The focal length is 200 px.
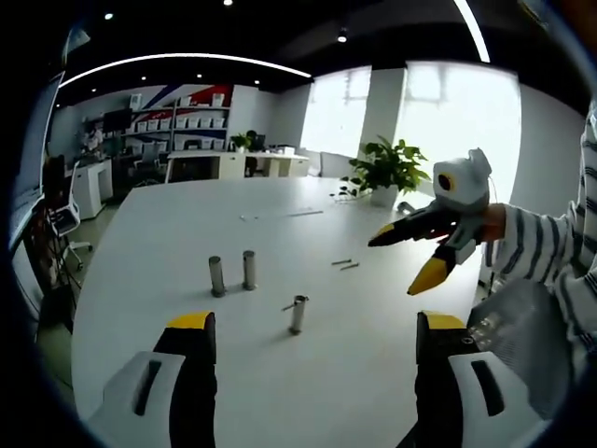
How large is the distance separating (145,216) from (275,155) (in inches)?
116.48

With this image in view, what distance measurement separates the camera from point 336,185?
1.258m

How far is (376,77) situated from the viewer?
235.3cm

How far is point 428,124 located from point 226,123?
4496mm

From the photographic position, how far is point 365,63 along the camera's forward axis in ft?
8.118

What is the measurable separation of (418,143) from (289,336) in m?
2.780

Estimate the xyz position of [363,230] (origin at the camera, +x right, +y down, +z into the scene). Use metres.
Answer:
(0.167, 0.008, 0.624)

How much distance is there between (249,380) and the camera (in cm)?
16.3

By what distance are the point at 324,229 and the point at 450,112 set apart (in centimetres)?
255.9

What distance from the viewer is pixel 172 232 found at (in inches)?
16.05

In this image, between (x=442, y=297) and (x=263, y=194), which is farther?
(x=263, y=194)

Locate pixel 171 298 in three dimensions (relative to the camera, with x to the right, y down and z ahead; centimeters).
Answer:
(-22.2, 11.1, 23.8)

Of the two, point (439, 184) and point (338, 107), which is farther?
point (338, 107)

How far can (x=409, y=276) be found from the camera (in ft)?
1.330

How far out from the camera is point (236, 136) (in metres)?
2.908

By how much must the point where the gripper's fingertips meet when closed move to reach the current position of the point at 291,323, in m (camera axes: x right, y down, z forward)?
(-0.030, 0.067, 0.121)

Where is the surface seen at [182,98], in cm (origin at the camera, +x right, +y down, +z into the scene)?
(-315.6, -314.9, 323.3)

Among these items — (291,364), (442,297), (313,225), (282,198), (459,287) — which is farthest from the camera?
(282,198)

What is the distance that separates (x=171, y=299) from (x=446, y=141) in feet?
9.239

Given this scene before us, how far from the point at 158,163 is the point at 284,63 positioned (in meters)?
3.641

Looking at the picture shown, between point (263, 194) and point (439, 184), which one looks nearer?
point (439, 184)

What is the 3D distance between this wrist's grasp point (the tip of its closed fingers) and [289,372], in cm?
13.3

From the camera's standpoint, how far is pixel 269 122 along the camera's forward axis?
4.893 meters

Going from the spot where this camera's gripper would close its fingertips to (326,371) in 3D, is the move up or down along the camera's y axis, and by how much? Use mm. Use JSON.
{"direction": "down", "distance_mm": 114}

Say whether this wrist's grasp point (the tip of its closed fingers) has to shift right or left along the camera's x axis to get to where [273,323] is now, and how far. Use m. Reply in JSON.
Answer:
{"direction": "left", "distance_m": 0.057}

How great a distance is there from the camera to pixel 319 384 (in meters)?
0.174

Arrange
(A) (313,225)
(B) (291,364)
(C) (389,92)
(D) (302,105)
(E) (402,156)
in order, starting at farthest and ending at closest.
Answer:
(D) (302,105) > (C) (389,92) > (E) (402,156) > (A) (313,225) > (B) (291,364)
